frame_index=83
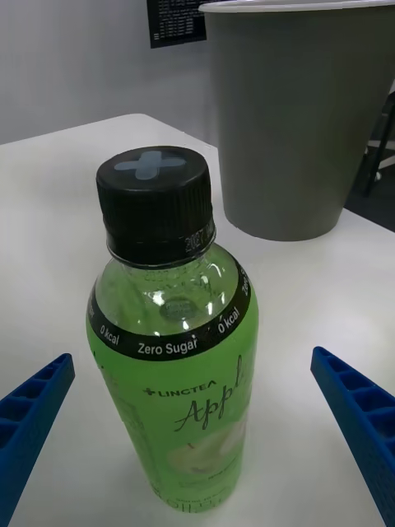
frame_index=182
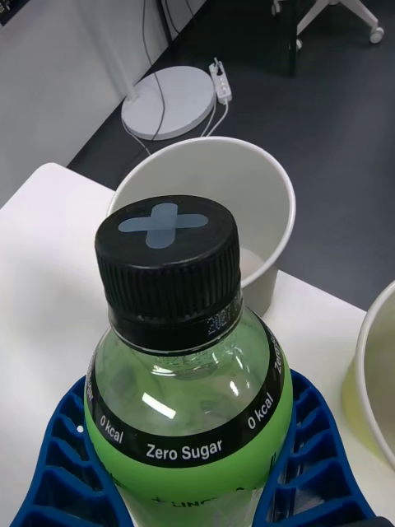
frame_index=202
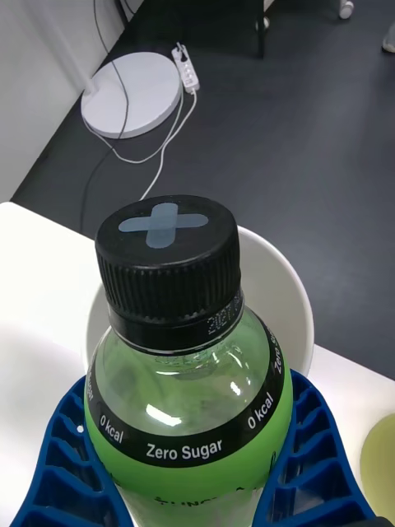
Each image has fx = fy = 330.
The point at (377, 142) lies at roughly 135.3cm from the camera.
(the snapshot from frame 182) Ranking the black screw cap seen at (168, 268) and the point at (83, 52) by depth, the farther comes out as the point at (83, 52).
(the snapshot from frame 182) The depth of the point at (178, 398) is 8.9cm.
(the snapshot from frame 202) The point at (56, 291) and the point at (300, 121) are 135.3cm apart.
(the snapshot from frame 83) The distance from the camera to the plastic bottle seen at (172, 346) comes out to 9.3cm.
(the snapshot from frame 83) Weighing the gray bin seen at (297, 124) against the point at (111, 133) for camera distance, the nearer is the gray bin seen at (297, 124).
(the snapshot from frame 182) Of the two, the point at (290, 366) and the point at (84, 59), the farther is the point at (84, 59).
